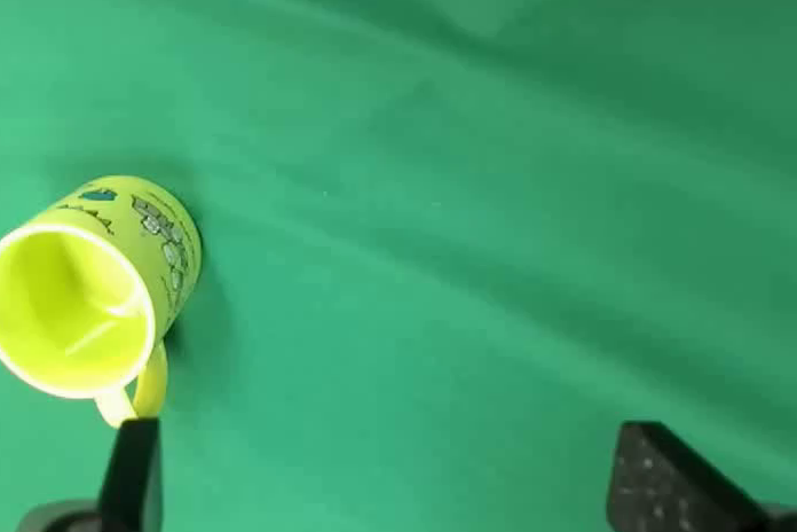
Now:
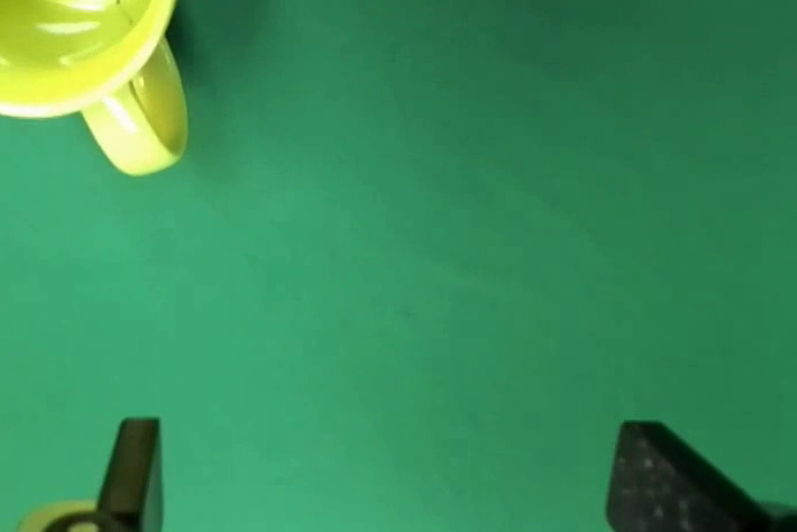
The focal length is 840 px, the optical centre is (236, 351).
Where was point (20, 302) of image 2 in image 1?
[43, 475]
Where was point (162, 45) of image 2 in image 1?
[156, 349]
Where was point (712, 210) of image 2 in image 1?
[519, 509]
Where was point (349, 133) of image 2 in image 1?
[276, 412]
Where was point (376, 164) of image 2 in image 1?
[292, 434]
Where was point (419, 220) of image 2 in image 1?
[319, 475]
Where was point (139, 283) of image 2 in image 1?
hidden
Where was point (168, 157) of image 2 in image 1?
hidden
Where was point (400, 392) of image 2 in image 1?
out of view
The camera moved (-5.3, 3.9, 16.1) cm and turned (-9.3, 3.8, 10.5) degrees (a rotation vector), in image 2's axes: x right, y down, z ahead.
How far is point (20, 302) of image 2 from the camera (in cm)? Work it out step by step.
In image 1: (43, 475)
Lens distortion: small
Without the rotation = (43, 475) rotated by (9.3, -3.8, -10.5) degrees = (0, 378)
Shift in y = 378 - 302 = 76 px
Pixels from centre = 378 - 351 = 27 px
Depth = (focal length × move down - pixels from centre × move ahead) / shift = (840 × 3.9 - 27 × 16.1) / 76 = (3276 - 434.7) / 76 = 2841.3 / 76 = 37.4 cm
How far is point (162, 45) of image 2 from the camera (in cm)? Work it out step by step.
In image 1: (156, 349)
Lens distortion: small
Without the rotation = (156, 349) rotated by (9.3, -3.8, -10.5) degrees = (87, 232)
Shift in y = 232 - 45 = 187 px
Pixels from centre = 232 - 351 = -119 px
Depth = (focal length × move down - pixels from centre × move ahead) / shift = (840 × 3.9 - (-119) × 16.1) / 187 = (3276 - (-1915.9)) / 187 = 5191.9 / 187 = 27.8 cm
